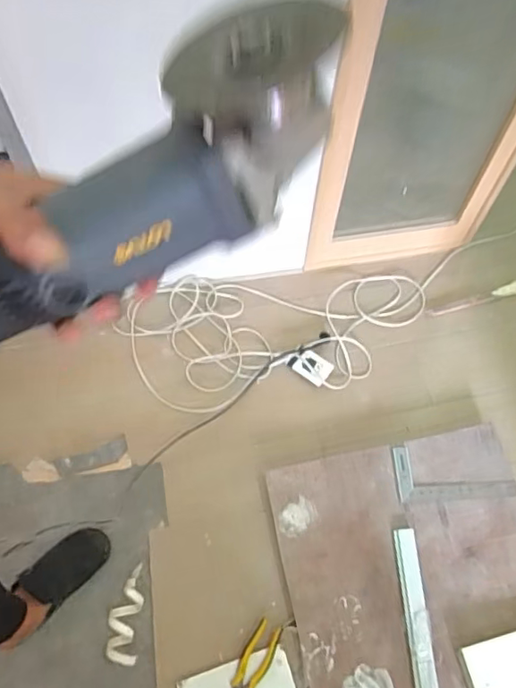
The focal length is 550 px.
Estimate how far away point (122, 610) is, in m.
1.203
